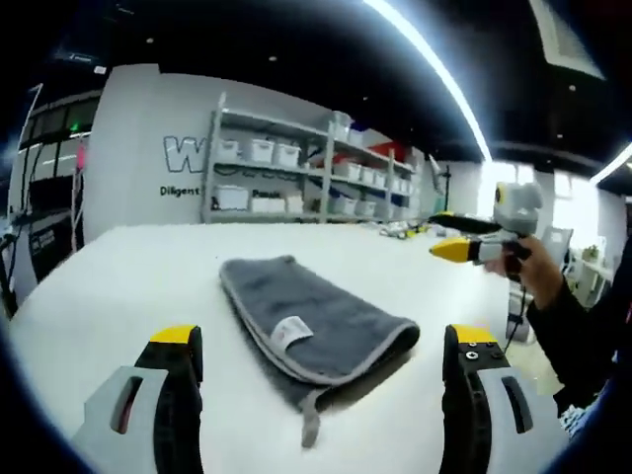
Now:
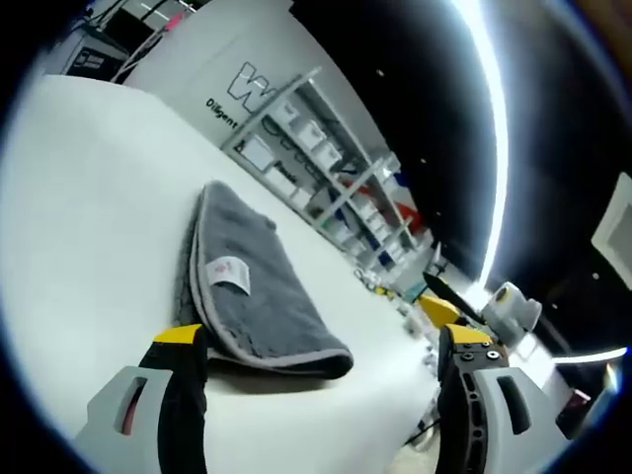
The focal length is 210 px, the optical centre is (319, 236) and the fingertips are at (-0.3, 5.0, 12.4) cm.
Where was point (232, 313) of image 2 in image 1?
[312, 358]
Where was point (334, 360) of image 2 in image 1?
[401, 337]
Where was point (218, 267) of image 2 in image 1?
[279, 335]
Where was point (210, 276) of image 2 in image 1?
[280, 346]
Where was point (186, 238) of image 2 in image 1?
[241, 328]
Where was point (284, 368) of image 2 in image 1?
[369, 368]
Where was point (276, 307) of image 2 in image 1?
[339, 326]
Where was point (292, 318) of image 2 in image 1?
[355, 325]
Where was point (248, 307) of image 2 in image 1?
[319, 344]
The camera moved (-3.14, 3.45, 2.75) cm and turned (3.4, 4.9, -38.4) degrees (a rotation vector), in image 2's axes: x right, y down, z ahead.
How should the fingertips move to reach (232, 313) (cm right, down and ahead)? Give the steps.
Match in image 1: (312, 358)
Lens distortion: too large to triangulate
Depth ≈ 13.5 cm
Right of the camera ≈ -6.3 cm
Down from the camera ≈ 5.6 cm
Offset = (right, down, depth) - fingertips = (-6.3, 5.6, 13.5) - (-0.3, 5.0, 12.4) = (-6.0, 0.6, 1.1) cm
Between the fingers? no
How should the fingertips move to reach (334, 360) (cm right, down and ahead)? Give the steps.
Match in image 1: (401, 337)
Lens distortion: large, but it mostly cancels out here
Without the rotation = (401, 337) rotated by (-3.4, -4.9, 38.4) degrees = (300, 375)
Disparity in x = 300 - 334 = -34 px
Pixels from centre = 300 - 319 = -19 px
Depth = (focal length * move right - pixels from centre * move ahead) / disparity = (210 * (-3.14) - (-19) * 2.75) / (-34) = (-659.4 - (-52.25)) / (-34) = -607.15 / (-34) = 17.9 cm
Right of the camera ≈ 1.4 cm
Down from the camera ≈ 12.2 cm
Offset = (right, down, depth) - fingertips = (1.4, 12.2, 17.9) - (-0.3, 5.0, 12.4) = (1.7, 7.2, 5.5) cm
Between the fingers? no
